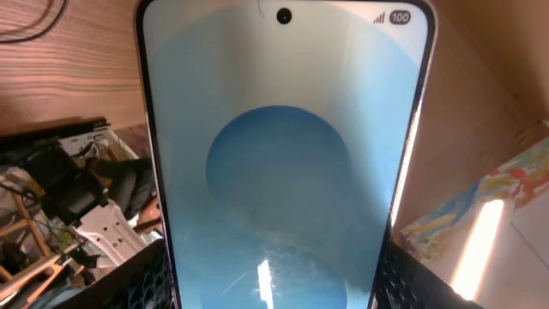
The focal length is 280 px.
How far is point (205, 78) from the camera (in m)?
0.07
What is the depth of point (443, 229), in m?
2.40
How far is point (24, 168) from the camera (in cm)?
44.4
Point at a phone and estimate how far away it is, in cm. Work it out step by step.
Position in the image: (285, 80)
Edge pixels: (153, 154), (409, 154)
Span in the image = 409 - 153 = 256 px
Actual span ≈ 6.8 cm
Distance = focal length × actual span / span in the image = 280 × 6.8 / 256 = 7.4 cm
